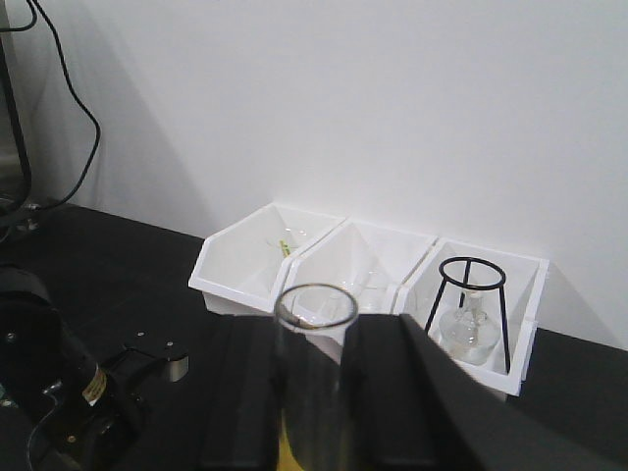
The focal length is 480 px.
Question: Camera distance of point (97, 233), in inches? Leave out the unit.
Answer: 41

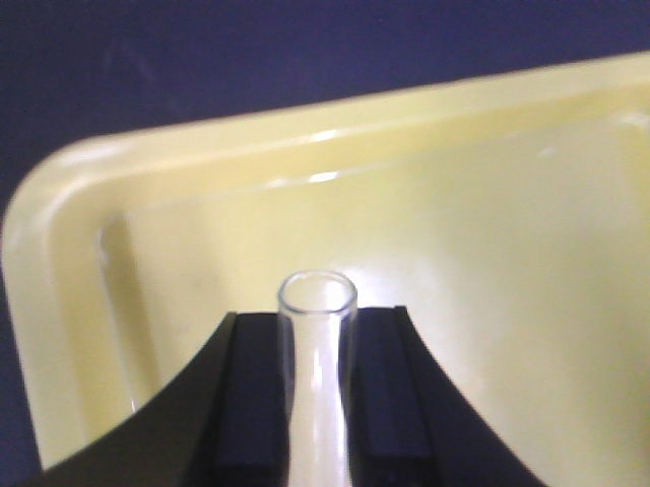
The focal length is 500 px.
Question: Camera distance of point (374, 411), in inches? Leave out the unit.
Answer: 3

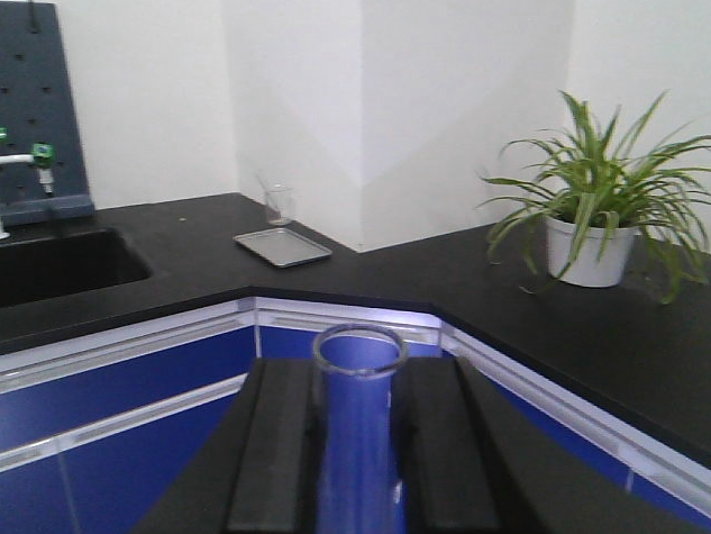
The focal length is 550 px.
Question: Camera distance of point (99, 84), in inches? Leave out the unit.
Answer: 59

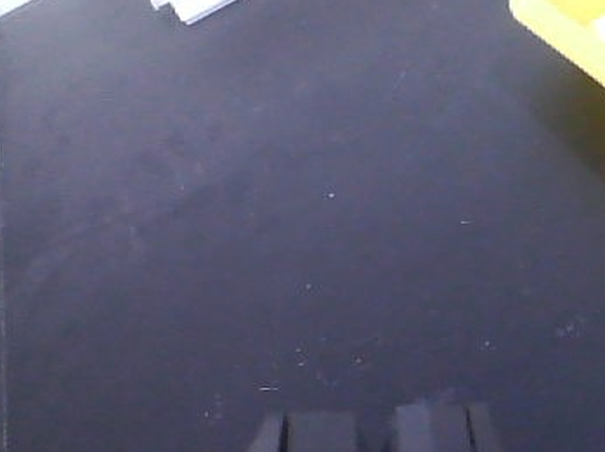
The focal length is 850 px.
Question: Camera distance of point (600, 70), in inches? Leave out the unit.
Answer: 12

